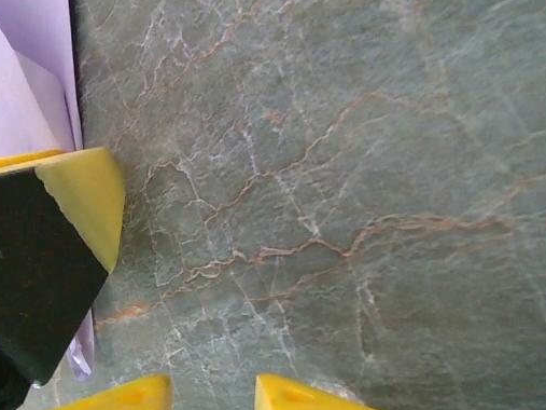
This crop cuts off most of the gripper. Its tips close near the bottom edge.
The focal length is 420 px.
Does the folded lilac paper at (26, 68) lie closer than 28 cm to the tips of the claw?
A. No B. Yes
B
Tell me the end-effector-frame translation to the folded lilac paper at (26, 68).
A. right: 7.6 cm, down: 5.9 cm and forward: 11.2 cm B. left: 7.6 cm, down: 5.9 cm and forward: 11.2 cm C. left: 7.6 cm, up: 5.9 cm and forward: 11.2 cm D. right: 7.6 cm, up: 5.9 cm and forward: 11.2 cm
C
